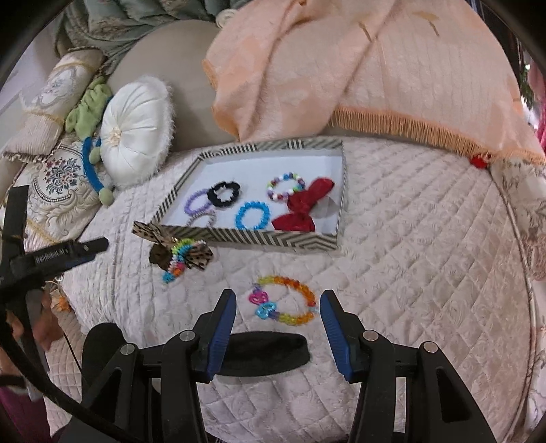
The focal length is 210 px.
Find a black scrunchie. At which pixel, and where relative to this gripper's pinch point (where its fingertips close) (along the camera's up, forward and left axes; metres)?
(224, 194), offset (0.126, 0.255, 0.096)

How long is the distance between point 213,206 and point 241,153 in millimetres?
150

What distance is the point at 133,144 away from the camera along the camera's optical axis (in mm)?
473

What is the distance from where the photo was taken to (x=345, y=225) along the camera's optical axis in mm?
282

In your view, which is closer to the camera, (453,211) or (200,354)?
(200,354)

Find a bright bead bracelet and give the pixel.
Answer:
(179,261)

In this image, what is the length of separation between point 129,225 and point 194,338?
493 millimetres

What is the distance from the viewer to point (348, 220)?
0.937ft

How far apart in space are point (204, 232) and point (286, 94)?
35.3 centimetres

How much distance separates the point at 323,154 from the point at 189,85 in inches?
18.20

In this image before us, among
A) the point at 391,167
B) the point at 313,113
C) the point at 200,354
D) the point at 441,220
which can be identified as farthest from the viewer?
the point at 313,113

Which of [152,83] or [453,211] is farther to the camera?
[152,83]

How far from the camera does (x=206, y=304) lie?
257 mm

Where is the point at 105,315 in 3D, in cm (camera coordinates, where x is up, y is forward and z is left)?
(-14.9, 30.7, 34.3)

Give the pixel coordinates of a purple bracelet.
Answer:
(196, 204)

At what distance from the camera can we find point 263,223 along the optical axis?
1.012 ft

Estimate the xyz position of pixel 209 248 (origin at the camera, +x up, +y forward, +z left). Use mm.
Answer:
(-9, 294, 93)

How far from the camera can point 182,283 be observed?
0.287m

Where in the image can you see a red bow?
[304,208]

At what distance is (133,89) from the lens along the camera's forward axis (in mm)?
410

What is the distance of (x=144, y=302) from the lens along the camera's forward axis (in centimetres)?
28.1

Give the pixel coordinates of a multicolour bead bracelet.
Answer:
(286, 186)

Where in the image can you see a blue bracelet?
[252,218]
